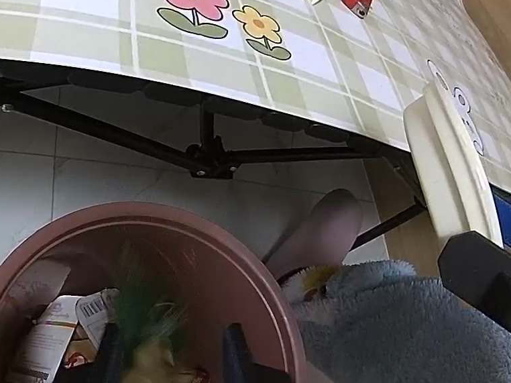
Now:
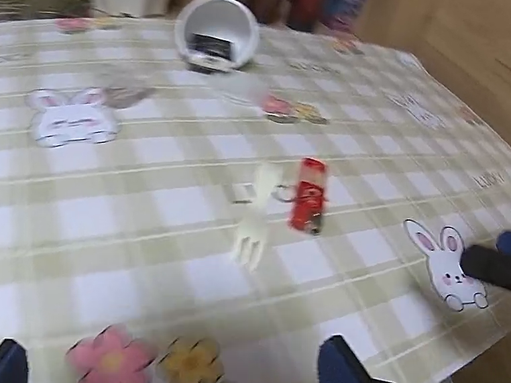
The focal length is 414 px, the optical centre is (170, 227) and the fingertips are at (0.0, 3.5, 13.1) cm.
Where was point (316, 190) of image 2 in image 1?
out of view
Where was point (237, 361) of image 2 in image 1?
[294, 42]
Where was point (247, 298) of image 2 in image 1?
[305, 15]
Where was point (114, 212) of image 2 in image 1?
out of view
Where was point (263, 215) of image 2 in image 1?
out of view
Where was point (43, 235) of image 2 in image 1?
out of view
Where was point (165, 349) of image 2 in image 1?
[238, 6]
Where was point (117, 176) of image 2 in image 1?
out of view
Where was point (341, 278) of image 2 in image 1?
[376, 51]
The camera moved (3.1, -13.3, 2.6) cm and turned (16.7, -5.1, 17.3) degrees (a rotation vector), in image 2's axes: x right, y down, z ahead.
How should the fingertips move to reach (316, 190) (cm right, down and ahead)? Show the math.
Match in image 1: out of view, so can't triangulate
Depth ≈ 30.3 cm
Right of the camera ≈ 11.2 cm
Down from the camera ≈ -2.9 cm
From the fingertips = (right, down, depth) - fingertips = (11.2, -2.9, 30.3) - (0.0, 3.5, 13.1) = (11.2, -6.4, 17.2) cm
Would the fingertips close on that exact spot? no
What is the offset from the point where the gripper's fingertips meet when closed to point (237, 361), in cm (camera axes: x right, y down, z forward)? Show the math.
Match in image 1: (294, 42)
Lens distortion: too large to triangulate
Depth ≈ 20.8 cm
Right of the camera ≈ 3.6 cm
Down from the camera ≈ 7.1 cm
From the fingertips = (right, down, depth) - fingertips = (3.6, 7.1, 20.8) - (0.0, 3.5, 13.1) = (3.6, 3.6, 7.7) cm
Would the fingertips close on that exact spot? no
